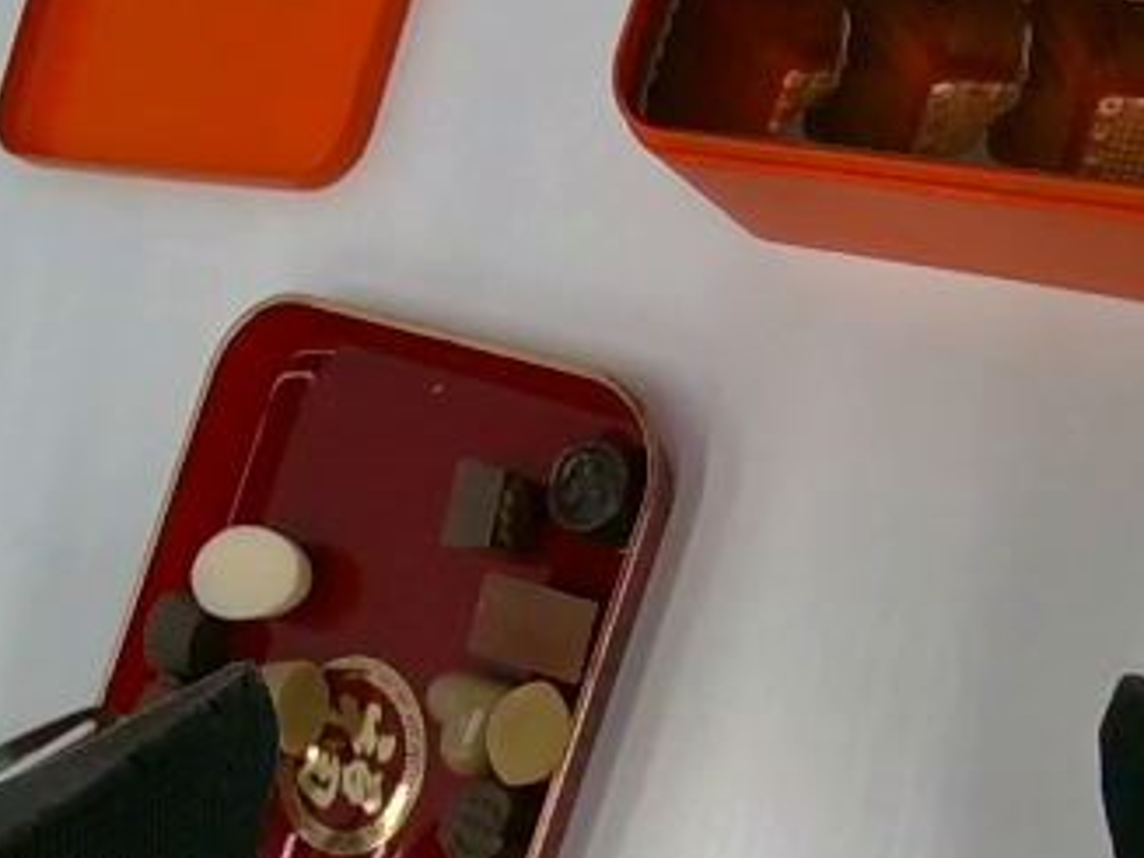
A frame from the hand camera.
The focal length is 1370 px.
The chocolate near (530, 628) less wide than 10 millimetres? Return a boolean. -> false
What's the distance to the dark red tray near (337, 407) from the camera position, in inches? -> 16.1 inches
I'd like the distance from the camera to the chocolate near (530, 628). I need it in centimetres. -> 34.2 centimetres
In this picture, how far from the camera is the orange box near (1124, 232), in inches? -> 10.3 inches
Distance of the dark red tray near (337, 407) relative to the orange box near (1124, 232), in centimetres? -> 24.3 centimetres
